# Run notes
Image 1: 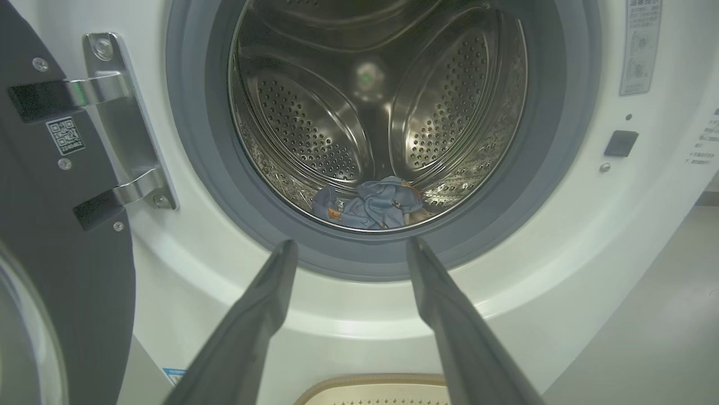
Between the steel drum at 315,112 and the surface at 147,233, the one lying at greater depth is the steel drum at 315,112.
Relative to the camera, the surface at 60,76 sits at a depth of 6.1 inches.
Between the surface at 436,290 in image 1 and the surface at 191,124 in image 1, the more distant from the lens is the surface at 191,124 in image 1.
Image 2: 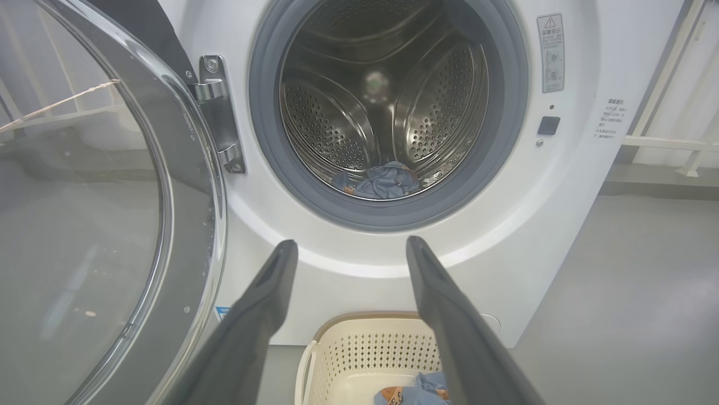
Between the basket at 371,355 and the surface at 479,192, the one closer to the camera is the surface at 479,192.
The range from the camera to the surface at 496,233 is 16.4 inches.
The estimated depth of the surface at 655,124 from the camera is 50.1 inches.
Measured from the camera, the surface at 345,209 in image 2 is 16.3 inches away.
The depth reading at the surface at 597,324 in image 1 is 13.3 inches.
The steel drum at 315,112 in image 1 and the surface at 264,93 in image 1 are 4.1 inches apart.
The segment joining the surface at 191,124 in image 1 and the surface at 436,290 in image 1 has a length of 9.0 inches.
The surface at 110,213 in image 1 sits 7.8 inches from the camera.
